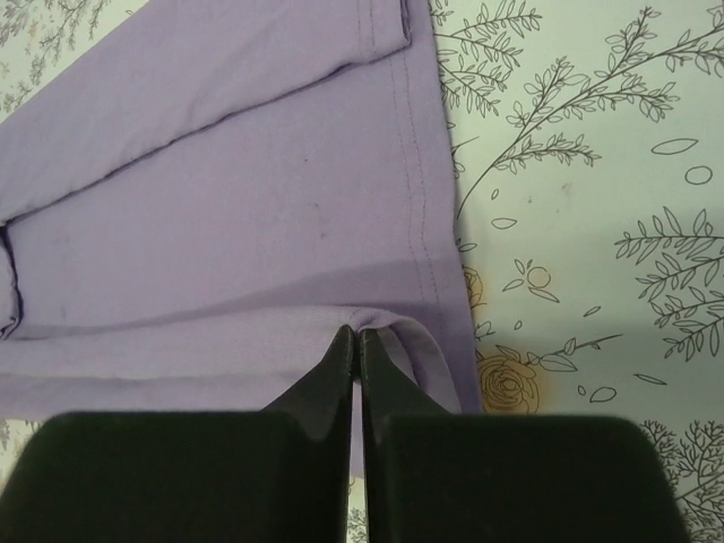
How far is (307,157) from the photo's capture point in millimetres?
209

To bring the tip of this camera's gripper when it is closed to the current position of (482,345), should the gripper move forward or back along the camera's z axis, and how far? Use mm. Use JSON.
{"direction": "forward", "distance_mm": 19}

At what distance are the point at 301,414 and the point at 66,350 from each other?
32.5 centimetres

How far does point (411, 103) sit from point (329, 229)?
0.209ft

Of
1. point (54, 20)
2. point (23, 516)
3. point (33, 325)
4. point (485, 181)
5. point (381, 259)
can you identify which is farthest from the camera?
point (33, 325)

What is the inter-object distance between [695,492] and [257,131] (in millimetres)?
227

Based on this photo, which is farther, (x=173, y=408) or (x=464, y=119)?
(x=173, y=408)

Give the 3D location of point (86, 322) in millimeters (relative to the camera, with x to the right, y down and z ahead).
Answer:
(-202, 34, 323)

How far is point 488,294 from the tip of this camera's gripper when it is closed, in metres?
0.05

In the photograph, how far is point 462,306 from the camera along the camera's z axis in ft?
0.55

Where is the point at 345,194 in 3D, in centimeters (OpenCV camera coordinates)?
(-0.7, -3.6, 19.7)

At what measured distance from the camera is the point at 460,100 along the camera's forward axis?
170 mm

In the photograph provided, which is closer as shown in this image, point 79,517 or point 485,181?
point 79,517

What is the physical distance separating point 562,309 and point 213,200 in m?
0.19

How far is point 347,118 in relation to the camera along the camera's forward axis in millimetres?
195

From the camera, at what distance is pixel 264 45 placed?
21.7 cm

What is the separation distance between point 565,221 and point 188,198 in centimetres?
20.2

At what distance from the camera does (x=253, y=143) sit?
8.94 inches

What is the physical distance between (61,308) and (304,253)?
250mm

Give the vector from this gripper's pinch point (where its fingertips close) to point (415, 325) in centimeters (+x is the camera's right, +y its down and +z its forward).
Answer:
(2.1, -0.1, 1.7)

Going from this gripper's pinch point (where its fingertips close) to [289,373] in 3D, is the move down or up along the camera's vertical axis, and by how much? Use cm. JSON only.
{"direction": "down", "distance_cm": 2.8}

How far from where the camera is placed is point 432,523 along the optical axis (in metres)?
0.03

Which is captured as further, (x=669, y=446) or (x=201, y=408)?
(x=201, y=408)

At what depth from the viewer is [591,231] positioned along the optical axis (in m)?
0.15

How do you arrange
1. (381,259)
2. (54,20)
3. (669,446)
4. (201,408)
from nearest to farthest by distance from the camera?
(669,446) < (381,259) < (201,408) < (54,20)

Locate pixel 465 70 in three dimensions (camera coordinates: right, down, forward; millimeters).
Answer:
(39, -78, 168)

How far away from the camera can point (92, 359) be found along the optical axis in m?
0.30
